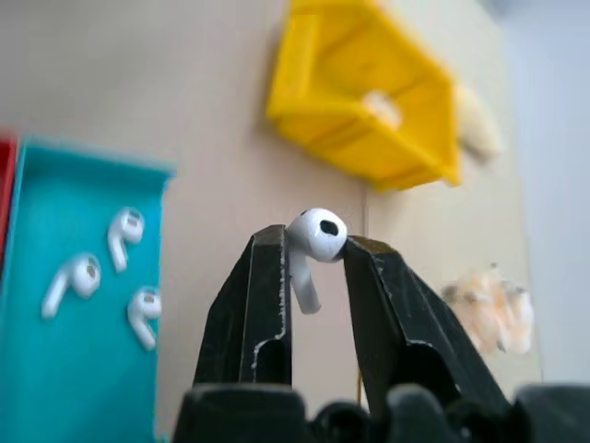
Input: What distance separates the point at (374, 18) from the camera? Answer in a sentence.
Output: The depth is 11.5 inches.
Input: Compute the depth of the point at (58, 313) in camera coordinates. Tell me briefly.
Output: Maybe 6.8 inches.
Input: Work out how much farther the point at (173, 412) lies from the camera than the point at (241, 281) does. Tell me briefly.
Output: Roughly 5.0 inches farther from the camera.
